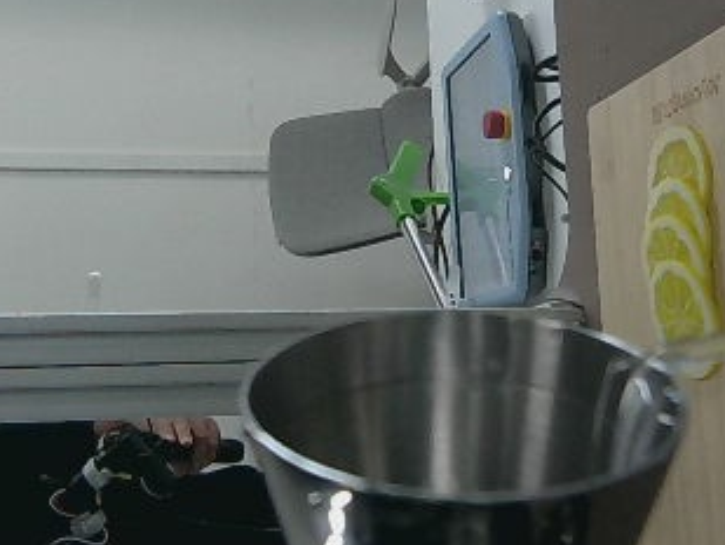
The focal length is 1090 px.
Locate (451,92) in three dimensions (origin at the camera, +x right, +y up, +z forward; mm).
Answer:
(104, 210, 1260)

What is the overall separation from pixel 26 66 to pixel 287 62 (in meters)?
0.629

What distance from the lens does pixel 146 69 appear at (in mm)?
2639

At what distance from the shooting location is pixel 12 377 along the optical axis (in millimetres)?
632

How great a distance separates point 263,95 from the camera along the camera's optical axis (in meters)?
2.686

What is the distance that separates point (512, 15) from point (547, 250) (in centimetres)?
24.0

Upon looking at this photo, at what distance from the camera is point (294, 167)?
7.167ft

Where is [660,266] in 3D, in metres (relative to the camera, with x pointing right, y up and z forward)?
(0.149, 0.003, 0.547)

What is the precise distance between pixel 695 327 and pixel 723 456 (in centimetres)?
6.1

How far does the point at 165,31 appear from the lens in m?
2.660

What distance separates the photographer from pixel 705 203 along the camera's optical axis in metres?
0.517

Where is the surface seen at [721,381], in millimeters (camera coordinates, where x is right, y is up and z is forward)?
(168, -51, 515)

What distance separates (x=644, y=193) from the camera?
58.1cm

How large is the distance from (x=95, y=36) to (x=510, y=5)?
1.721 meters

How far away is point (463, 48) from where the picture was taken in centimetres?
118.5

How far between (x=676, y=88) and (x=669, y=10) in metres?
0.065

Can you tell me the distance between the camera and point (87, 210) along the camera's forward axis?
257.1 cm

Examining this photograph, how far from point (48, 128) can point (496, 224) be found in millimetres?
1730
